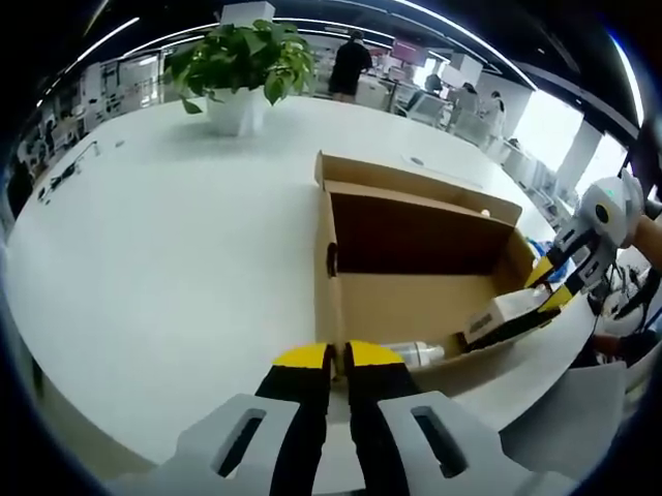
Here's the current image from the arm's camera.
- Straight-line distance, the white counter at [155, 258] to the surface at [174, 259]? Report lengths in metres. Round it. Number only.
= 0.03
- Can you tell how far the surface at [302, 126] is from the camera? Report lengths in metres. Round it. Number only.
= 0.54
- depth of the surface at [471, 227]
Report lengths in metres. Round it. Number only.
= 0.24
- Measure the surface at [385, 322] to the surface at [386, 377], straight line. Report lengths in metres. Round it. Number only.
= 0.15
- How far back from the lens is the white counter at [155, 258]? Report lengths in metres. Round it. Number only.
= 0.20
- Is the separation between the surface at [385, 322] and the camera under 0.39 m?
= yes
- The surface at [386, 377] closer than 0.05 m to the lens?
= no
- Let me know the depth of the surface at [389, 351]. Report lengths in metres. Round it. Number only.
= 0.09
